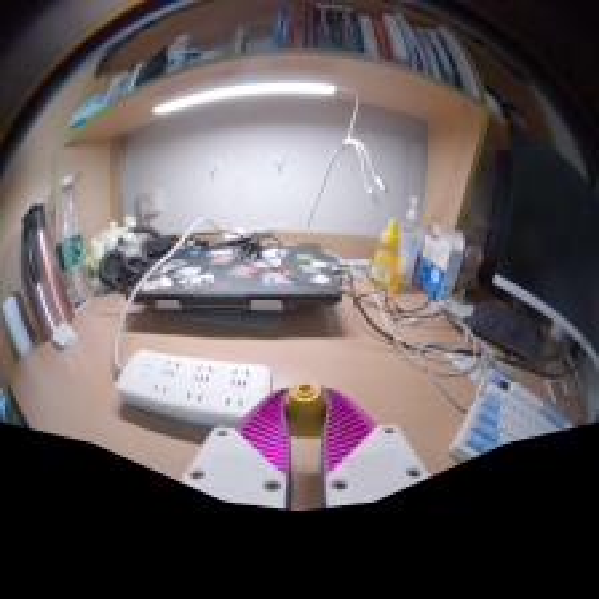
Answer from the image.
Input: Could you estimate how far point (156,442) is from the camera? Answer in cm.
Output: 16.6 cm
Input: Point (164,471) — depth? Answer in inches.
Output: 5.5 in
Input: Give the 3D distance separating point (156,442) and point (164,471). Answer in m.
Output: 0.036 m
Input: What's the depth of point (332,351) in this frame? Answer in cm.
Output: 31.3 cm
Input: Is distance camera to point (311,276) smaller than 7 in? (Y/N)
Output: N
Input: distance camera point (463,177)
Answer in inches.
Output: 13.5 in
